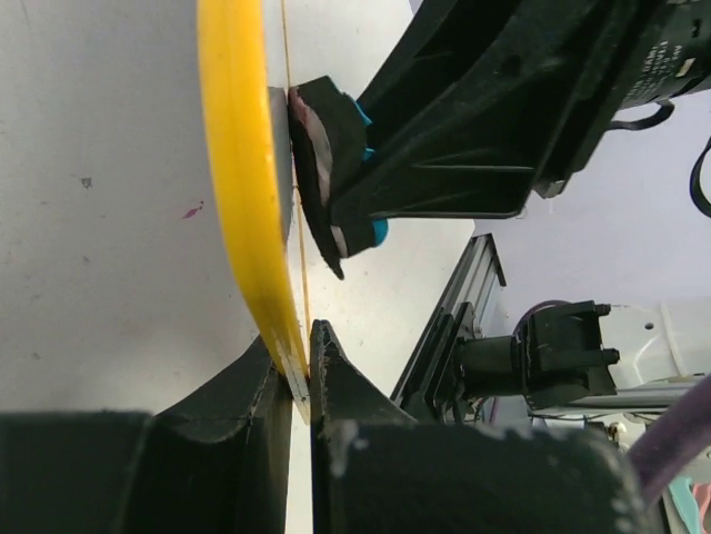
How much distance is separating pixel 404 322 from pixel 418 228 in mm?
116

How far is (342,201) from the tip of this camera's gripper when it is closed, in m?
0.053

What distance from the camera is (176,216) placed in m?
0.219

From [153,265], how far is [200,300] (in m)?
0.030

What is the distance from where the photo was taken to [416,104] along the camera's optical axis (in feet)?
0.636

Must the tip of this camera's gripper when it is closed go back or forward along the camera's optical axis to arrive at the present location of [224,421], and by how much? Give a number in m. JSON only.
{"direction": "back", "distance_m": 0.077}

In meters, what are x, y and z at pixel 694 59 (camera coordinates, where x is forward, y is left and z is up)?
(0.193, -0.129, 0.079)

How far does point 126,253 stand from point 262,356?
0.114 metres

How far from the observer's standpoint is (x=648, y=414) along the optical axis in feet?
2.452

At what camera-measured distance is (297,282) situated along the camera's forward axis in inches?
11.68

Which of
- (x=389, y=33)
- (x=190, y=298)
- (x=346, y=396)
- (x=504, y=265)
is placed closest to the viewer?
(x=346, y=396)

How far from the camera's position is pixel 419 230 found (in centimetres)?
50.8

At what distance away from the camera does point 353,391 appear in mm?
89

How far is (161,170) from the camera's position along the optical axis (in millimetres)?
216

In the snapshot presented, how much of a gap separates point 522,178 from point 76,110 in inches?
7.02

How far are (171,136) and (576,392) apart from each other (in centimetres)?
39.9

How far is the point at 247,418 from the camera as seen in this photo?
72mm

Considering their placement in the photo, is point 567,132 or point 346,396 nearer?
point 346,396

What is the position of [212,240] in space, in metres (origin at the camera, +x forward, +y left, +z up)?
(0.237, 0.072, 0.013)

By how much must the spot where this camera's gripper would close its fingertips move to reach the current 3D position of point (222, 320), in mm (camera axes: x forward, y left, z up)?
(86, 50, -8)

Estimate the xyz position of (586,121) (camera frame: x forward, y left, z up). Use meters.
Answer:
(0.182, -0.084, 0.053)

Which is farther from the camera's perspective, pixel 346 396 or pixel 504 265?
pixel 504 265

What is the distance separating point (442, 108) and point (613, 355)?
342 mm

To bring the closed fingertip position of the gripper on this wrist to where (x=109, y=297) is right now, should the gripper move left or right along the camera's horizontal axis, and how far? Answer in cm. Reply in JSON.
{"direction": "left", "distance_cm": 8.0}

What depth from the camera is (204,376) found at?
0.218 metres

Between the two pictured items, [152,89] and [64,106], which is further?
[152,89]

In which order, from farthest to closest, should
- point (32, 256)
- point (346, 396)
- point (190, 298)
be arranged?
point (190, 298) → point (32, 256) → point (346, 396)
